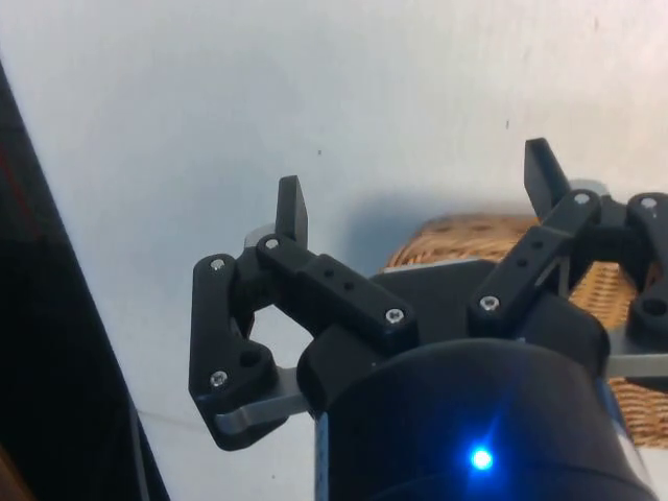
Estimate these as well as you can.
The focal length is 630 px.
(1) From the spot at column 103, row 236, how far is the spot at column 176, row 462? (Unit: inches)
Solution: 12.0in
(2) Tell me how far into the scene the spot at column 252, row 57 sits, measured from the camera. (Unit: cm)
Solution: 35.9cm
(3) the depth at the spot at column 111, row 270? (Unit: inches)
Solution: 18.9in
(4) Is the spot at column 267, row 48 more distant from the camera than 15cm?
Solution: yes
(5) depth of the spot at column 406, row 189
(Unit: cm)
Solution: 41.2cm
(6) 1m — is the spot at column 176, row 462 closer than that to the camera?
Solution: yes
